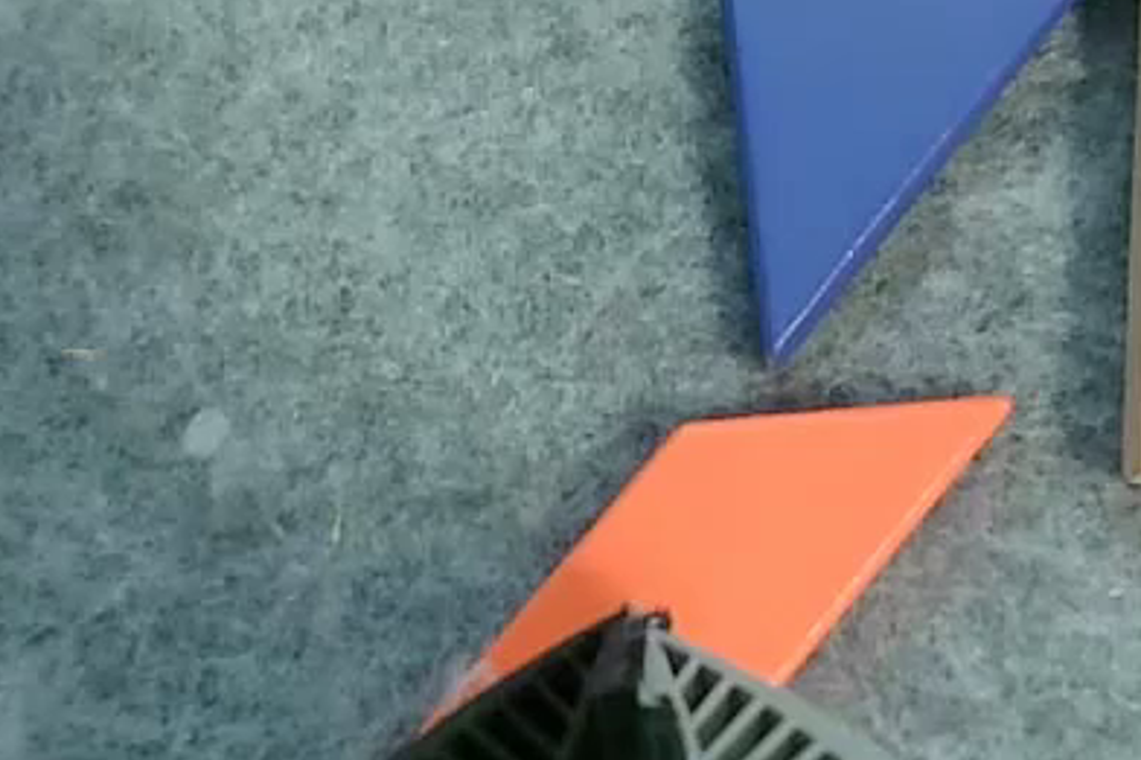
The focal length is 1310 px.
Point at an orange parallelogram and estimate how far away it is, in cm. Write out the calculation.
Pixel: (755, 537)
Opposite edges: (628, 485), (816, 645)
Size in pixels = √((816 − 628)² + (645 − 485)²) = 247 px
Physical size ≈ 2.5 cm
Depth = focal length × physical size ÷ size in pixels = 1310 × 2.5 ÷ 247 = 13.3 cm
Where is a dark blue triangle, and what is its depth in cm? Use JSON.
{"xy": [900, 50], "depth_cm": 13.9}
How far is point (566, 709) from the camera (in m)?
0.11
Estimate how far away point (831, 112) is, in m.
0.14
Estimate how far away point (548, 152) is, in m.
0.15
